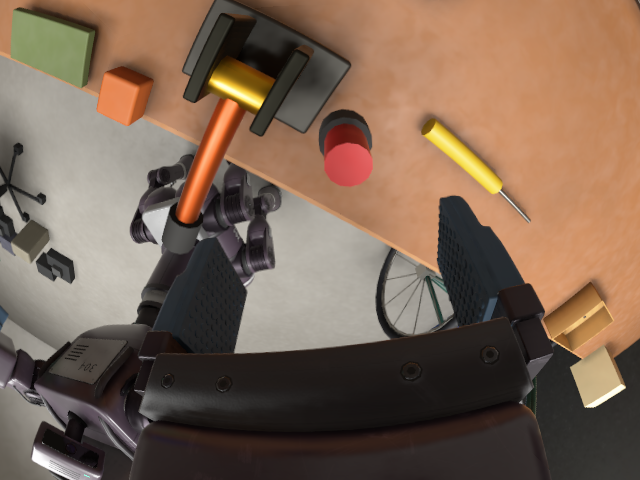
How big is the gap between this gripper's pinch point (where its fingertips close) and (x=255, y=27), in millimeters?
325

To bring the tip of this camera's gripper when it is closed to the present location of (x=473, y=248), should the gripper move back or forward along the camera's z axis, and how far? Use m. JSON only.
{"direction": "back", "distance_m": 0.044}

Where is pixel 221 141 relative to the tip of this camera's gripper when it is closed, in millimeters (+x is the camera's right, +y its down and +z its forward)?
(-120, -120, 193)

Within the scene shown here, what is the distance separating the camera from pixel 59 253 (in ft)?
6.030

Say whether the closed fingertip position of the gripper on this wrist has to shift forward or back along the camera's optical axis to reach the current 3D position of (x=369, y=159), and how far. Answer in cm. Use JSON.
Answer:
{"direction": "forward", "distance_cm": 10.0}

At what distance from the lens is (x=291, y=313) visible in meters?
2.140

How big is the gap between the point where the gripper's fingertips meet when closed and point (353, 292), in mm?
1881

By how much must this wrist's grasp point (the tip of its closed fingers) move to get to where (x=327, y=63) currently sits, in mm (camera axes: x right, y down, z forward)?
(4, -225, 198)

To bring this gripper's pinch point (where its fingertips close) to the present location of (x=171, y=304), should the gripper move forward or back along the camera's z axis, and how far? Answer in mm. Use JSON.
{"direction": "back", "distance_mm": 33}

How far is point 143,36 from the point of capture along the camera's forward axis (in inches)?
12.31

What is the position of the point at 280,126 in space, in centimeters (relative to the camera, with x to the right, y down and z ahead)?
(-5.8, -16.7, 41.6)

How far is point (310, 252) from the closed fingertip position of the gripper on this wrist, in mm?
1615

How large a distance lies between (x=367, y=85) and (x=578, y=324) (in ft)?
3.627

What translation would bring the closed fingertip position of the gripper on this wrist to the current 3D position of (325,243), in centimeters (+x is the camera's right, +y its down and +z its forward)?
(2.6, 1.5, 156.5)

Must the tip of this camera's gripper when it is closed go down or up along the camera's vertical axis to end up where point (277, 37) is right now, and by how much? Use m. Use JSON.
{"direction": "up", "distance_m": 0.254}

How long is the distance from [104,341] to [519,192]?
90.7 centimetres

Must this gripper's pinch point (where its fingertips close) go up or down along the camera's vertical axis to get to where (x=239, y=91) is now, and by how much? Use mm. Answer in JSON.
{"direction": "up", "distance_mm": 160}

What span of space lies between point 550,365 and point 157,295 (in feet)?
9.181

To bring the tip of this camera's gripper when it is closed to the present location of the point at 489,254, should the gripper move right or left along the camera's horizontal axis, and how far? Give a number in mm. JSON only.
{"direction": "right", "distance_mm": 47}

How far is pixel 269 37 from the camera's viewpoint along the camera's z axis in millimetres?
307
